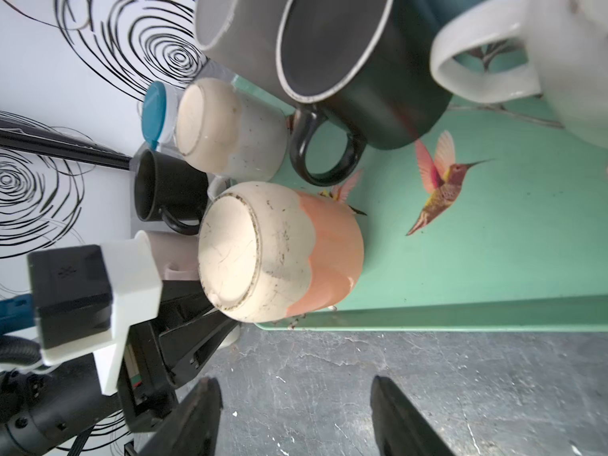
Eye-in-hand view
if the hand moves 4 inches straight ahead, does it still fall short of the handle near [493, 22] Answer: no
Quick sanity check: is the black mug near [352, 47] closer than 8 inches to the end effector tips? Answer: yes
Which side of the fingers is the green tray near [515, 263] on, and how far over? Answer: 5.3 inches right to line up with the green tray.
